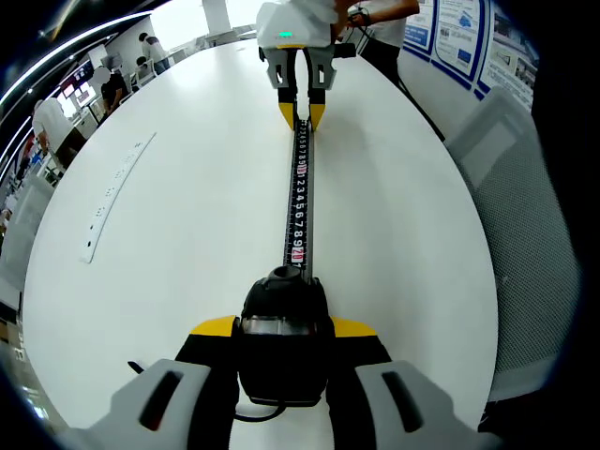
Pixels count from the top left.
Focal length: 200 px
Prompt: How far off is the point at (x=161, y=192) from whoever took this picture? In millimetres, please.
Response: The camera is 225 millimetres from the point at (x=161, y=192).

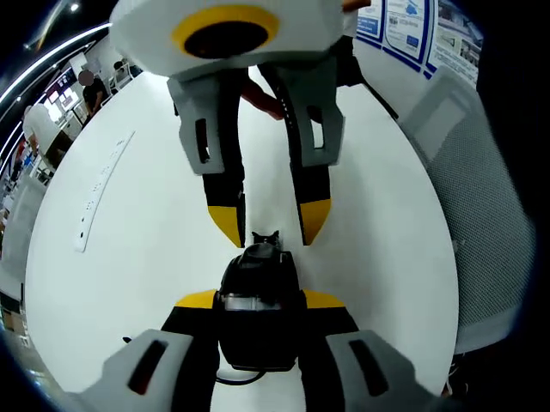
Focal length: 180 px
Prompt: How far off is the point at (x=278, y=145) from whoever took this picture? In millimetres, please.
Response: The camera is 236 millimetres from the point at (x=278, y=145).

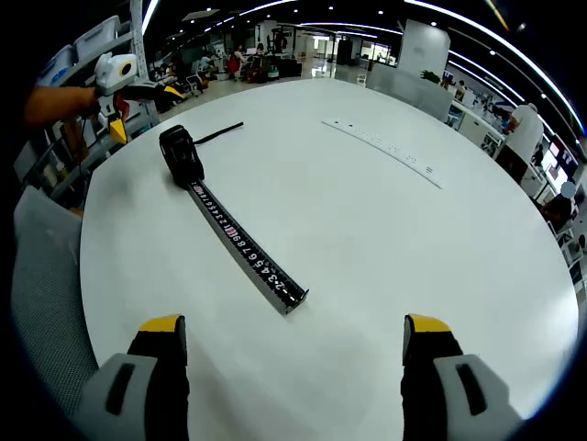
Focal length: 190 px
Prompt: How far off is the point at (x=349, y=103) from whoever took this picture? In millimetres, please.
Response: The camera is 517 millimetres from the point at (x=349, y=103).

